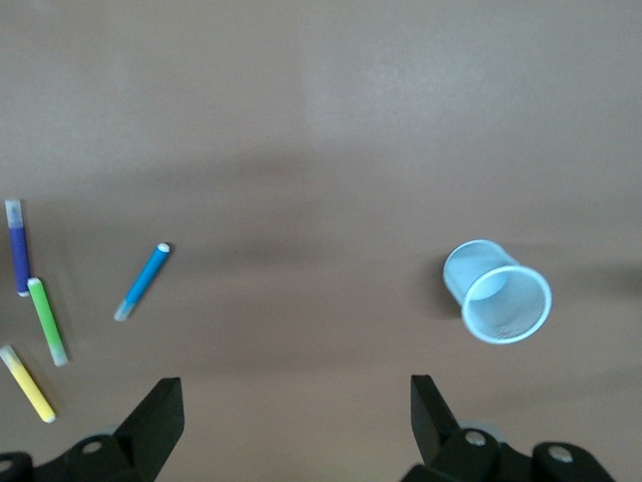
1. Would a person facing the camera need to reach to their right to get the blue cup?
no
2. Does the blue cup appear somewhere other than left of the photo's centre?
yes
